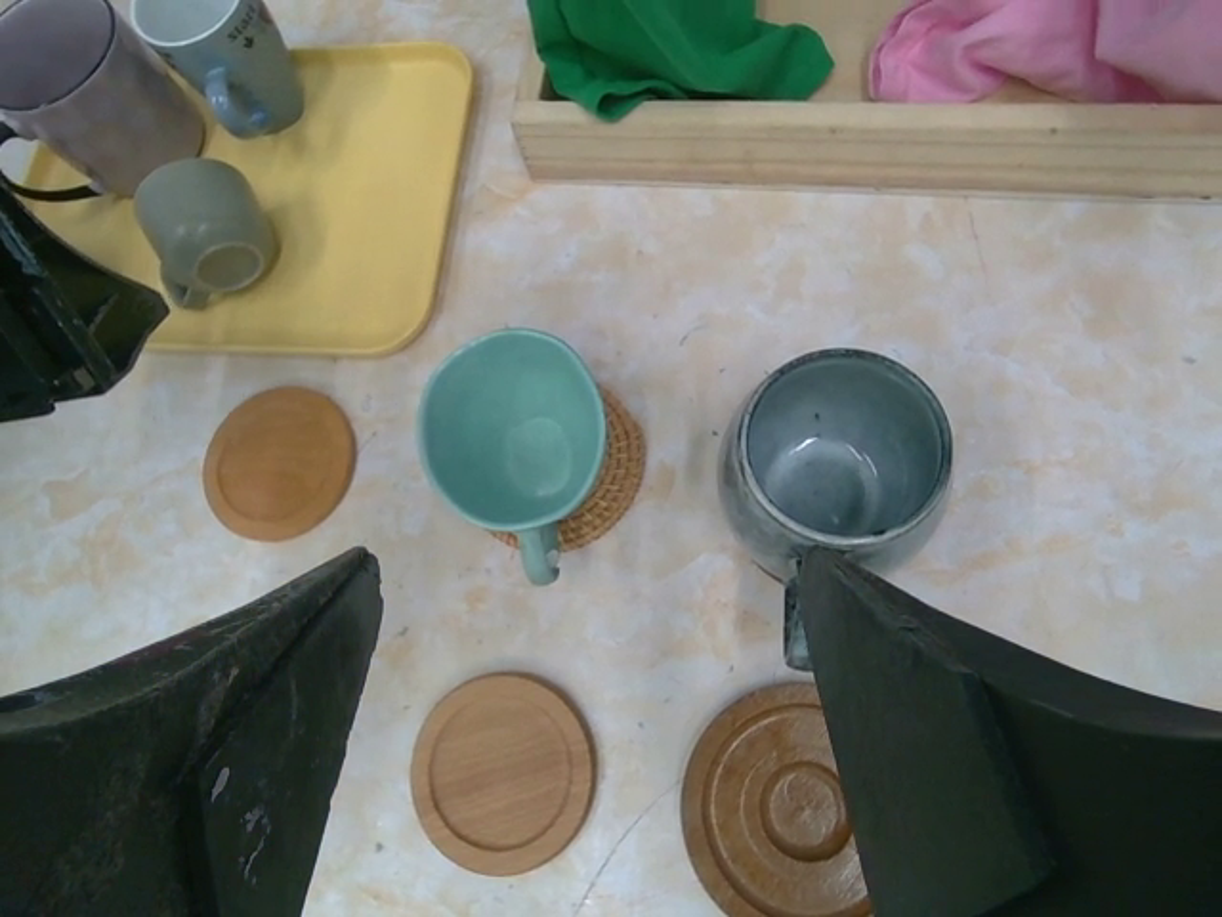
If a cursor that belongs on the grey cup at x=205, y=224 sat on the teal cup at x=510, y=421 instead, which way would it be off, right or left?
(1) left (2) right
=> 2
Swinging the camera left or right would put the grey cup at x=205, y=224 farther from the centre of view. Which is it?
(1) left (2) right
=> 2
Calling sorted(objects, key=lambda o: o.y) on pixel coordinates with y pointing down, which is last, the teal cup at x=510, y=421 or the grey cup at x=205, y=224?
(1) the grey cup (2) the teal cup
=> 2
